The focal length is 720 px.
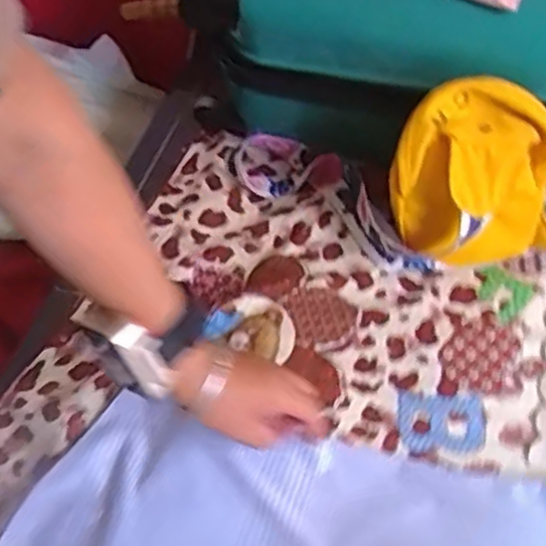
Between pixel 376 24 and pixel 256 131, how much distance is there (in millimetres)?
182

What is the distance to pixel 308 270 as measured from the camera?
0.708 m

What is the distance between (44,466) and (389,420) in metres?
0.289

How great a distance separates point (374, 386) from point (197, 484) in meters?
0.172

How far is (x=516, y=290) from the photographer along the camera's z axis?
0.679 meters

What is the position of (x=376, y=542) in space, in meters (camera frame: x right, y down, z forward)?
(0.080, 0.205, 0.546)

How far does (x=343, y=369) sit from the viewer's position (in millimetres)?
648

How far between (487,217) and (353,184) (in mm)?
177

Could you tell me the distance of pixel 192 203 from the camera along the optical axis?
78.1 cm

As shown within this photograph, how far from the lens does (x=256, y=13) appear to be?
2.331 feet

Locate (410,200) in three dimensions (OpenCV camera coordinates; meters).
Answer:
(0.129, -0.067, 0.658)

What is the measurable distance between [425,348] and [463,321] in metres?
0.047

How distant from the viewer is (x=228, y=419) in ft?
1.758

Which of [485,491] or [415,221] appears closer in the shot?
[485,491]

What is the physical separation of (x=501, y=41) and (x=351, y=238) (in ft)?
0.776

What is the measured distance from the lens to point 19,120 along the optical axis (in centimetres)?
39.4

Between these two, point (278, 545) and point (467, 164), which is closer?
point (278, 545)

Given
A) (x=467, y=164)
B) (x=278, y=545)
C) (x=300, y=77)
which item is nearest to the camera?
(x=278, y=545)

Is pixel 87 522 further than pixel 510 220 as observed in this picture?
No

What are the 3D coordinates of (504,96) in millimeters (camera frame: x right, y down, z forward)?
(201, -153, 601)

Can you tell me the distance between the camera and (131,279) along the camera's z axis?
0.466 m

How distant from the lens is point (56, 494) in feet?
1.928

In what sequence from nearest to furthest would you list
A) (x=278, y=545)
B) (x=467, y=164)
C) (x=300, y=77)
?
(x=278, y=545)
(x=467, y=164)
(x=300, y=77)
